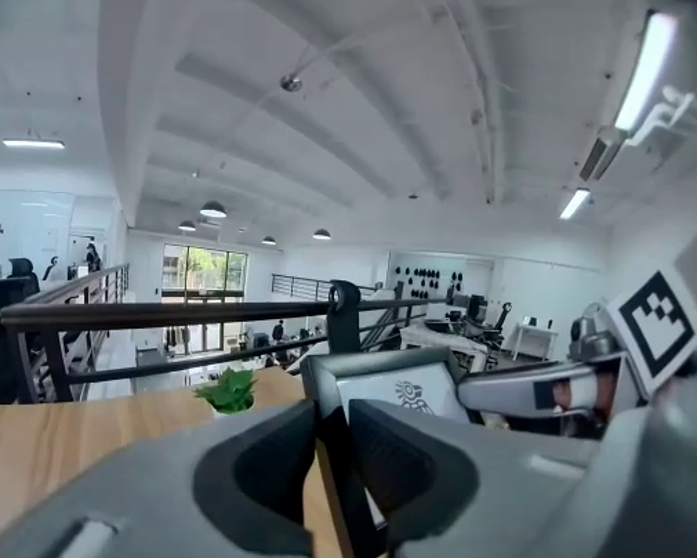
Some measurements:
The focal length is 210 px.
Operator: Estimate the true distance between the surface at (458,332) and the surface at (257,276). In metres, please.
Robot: approximately 6.925 metres
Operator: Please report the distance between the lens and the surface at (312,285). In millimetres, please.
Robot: approximately 6708 millimetres
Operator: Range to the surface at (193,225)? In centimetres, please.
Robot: approximately 504.0 centimetres
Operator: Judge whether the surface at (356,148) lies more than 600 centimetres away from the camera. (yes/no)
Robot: no
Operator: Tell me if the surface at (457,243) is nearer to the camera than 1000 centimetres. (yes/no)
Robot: yes
